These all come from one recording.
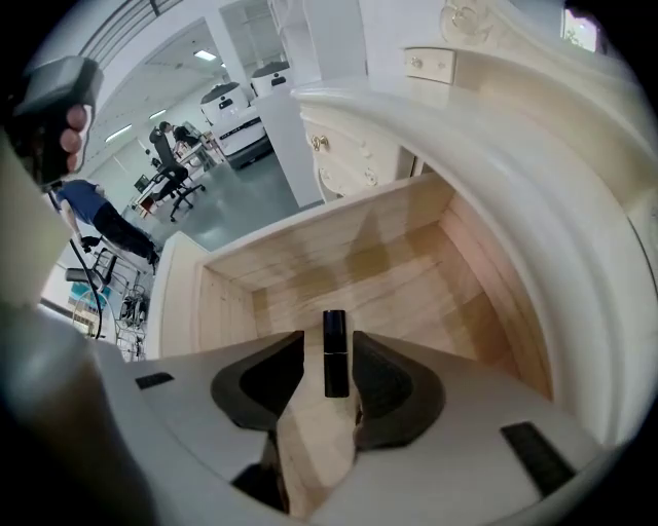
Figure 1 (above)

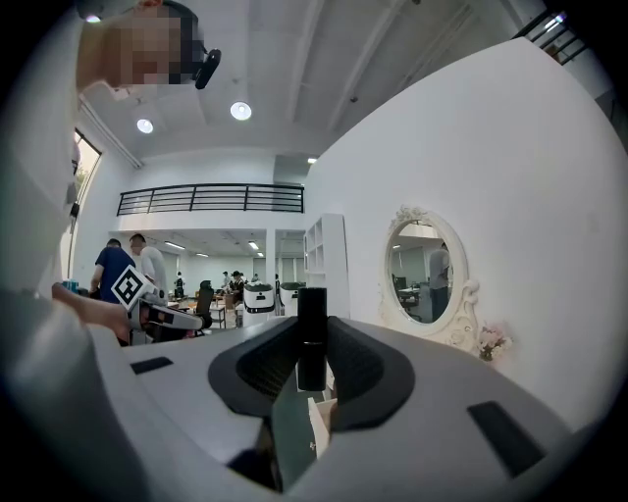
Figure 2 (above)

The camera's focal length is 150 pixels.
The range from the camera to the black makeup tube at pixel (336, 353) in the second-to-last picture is ten centimetres.
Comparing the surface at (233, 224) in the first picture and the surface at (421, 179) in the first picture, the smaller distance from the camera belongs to the surface at (421, 179) in the first picture.
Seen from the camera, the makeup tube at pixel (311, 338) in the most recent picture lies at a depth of ten centimetres.
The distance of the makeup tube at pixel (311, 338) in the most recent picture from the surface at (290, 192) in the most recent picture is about four hundred twenty-three centimetres.
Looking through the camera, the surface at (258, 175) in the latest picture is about three hundred ninety-three centimetres away.
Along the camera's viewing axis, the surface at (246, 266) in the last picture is five hundred forty-one centimetres out.
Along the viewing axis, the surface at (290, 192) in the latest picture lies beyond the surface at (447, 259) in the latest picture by three hundred forty-three centimetres.
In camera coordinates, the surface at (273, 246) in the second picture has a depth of three hundred fifty-four centimetres.
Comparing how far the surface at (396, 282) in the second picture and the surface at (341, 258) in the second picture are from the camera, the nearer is the surface at (396, 282) in the second picture.
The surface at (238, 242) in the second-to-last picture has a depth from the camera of ten centimetres.
